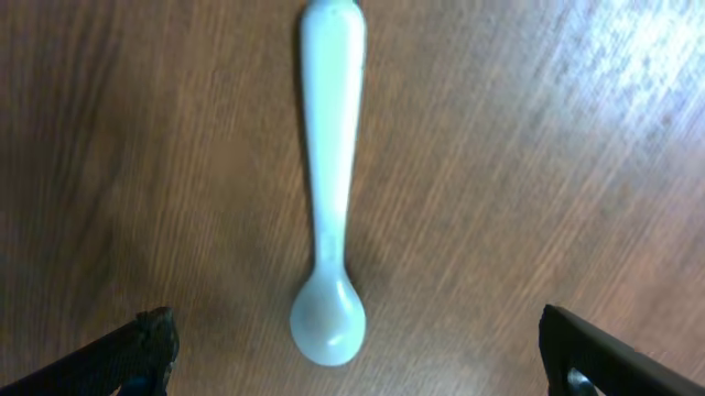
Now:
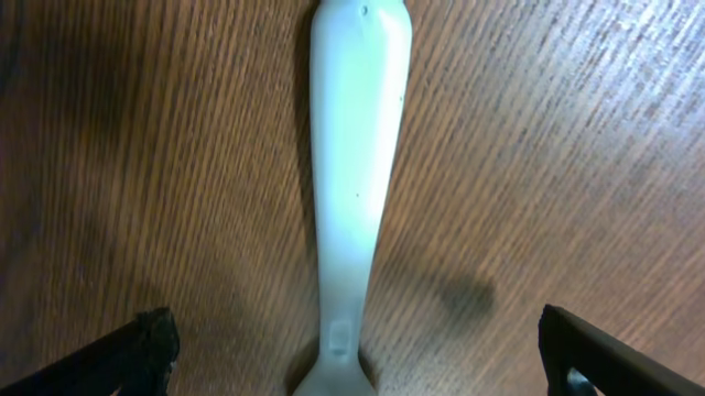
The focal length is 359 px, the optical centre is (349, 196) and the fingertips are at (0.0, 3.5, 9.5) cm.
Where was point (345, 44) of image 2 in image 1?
[321, 35]
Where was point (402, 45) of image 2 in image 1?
[358, 34]
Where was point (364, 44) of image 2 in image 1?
[333, 38]
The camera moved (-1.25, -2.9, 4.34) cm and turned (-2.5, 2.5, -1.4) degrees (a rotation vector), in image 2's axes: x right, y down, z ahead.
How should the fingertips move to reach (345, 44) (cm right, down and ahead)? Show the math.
Same point in image 1: (321, 35)
Lens distortion: small
Without the rotation = (321, 35) rotated by (2.5, -2.5, 1.4) degrees = (309, 14)
Parallax in x = 309 - 345 = -36 px
Pixels from centre = 309 - 349 = -40 px
Depth = (focal length * move right - pixels from centre * move ahead) / parallax = (359 * (-1.25) - (-40) * 4.34) / (-36) = (-448.75 - (-173.6)) / (-36) = -275.15 / (-36) = 7.6 cm
Right of the camera = (x - centre x) * depth / focal length = (345 - 349) * 7.6 / 359 = -0.1 cm
Down from the camera = (y - centre y) * depth / focal length = (44 - 196) * 7.6 / 359 = -3.2 cm
Offset = (right, down, depth) - fingertips = (-0.1, -3.2, 7.6) - (0.0, 3.5, 9.5) = (-0.1, -6.7, -1.9) cm
Would the fingertips close on that exact spot? no
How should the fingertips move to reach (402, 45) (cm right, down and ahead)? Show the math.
Same point in image 1: (358, 34)
Lens distortion: small
Without the rotation = (358, 34) rotated by (2.5, -2.5, 1.4) degrees = (347, 15)
Parallax in x = 347 - 402 = -55 px
Pixels from centre = 347 - 349 = -2 px
Depth = (focal length * move right - pixels from centre * move ahead) / parallax = (359 * (-1.25) - (-2) * 4.34) / (-55) = (-448.75 - (-8.68)) / (-55) = -440.07 / (-55) = 8.0 cm
Right of the camera = (x - centre x) * depth / focal length = (402 - 349) * 8.0 / 359 = 1.2 cm
Down from the camera = (y - centre y) * depth / focal length = (45 - 196) * 8.0 / 359 = -3.4 cm
Offset = (right, down, depth) - fingertips = (1.2, -3.4, 8.0) - (0.0, 3.5, 9.5) = (1.2, -6.9, -1.5) cm
Would the fingertips close on that exact spot? no
